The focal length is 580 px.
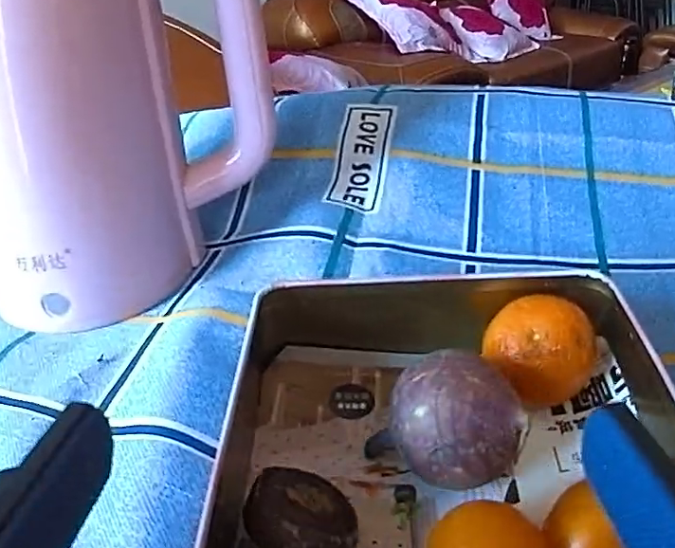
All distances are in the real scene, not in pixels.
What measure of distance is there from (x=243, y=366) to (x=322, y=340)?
66 millimetres

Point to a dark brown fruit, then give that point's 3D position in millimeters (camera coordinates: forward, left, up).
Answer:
(301, 516), at (163, 11, -73)

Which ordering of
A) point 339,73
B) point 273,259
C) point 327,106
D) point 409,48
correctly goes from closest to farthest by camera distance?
point 273,259 < point 327,106 < point 339,73 < point 409,48

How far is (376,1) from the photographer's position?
217.0cm

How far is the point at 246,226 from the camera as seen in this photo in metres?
0.37

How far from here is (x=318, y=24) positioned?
7.187 ft

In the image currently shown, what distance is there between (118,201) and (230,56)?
95 millimetres

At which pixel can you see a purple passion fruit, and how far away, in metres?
(454, 432), 0.172 metres

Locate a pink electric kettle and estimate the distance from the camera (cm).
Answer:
(87, 127), 25.7 cm

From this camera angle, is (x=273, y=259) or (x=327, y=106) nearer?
(x=273, y=259)

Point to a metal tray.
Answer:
(258, 355)

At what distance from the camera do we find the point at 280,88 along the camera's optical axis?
1324mm

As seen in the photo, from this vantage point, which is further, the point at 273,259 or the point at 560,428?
the point at 273,259

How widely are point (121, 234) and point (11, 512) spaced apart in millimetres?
229

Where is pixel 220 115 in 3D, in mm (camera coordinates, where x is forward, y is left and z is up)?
(443, 94, 126)

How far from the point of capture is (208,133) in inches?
17.06

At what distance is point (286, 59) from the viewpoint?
1.43 meters

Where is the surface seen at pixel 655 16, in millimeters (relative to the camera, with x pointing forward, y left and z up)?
(3230, -2168, 1725)

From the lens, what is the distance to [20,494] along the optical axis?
0.250 feet

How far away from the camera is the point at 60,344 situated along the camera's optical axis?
0.916ft

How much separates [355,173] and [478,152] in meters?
0.08
